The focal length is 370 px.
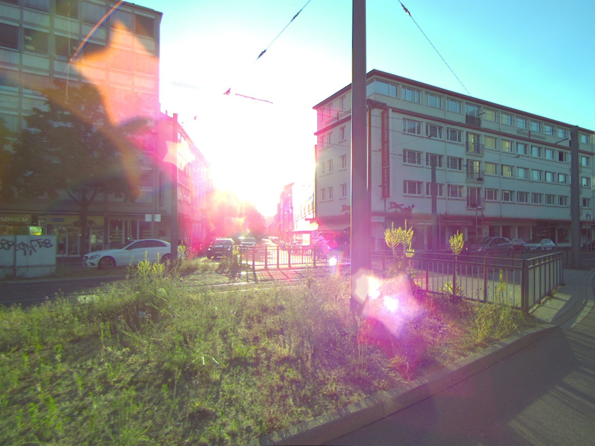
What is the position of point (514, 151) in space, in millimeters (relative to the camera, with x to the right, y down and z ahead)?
(25876, -8188, 42730)

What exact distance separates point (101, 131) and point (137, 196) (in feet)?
19.2

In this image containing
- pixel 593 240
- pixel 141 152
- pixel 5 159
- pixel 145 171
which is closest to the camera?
pixel 5 159

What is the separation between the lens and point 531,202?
4409 cm

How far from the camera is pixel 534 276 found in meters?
7.29

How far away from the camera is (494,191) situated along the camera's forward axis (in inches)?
1619

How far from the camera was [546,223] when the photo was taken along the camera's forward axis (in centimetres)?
4716

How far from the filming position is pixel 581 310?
634 centimetres

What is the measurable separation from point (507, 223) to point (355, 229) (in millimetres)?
44259

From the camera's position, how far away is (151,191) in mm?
30857

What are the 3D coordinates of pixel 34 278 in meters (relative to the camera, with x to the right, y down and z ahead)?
(-8.38, 1.69, 11.94)

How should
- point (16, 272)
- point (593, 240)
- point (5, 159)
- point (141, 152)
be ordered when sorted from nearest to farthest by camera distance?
point (16, 272) → point (5, 159) → point (141, 152) → point (593, 240)

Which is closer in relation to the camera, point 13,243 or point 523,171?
point 13,243

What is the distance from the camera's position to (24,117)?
23.2 m

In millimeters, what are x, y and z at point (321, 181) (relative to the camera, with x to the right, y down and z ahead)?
(2732, -4350, 40405)

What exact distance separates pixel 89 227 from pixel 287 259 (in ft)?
63.6

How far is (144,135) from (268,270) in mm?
22027

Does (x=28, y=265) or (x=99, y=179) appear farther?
(x=99, y=179)

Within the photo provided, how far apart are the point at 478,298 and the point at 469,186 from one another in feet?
118

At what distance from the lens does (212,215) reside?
211 ft

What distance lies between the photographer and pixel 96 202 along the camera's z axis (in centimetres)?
2902

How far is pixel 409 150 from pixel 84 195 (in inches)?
1080
